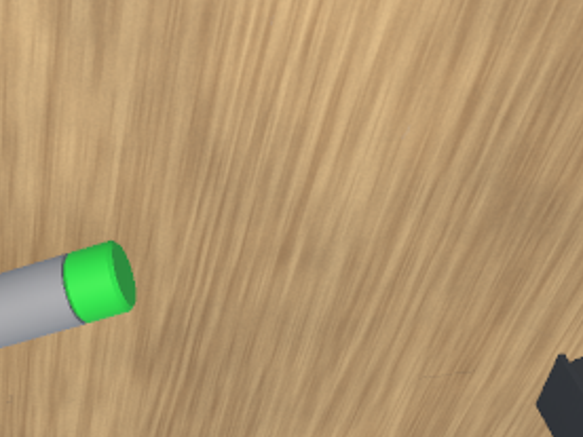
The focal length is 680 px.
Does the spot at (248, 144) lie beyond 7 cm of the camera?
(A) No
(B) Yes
B
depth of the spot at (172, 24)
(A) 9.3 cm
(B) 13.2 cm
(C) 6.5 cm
B
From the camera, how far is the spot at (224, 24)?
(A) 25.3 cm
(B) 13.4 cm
B
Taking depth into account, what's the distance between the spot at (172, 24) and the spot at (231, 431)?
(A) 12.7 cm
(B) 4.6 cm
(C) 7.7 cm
A
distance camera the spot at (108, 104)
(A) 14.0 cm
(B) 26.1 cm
A
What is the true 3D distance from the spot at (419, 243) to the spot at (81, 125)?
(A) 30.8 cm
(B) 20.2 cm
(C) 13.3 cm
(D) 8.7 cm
D
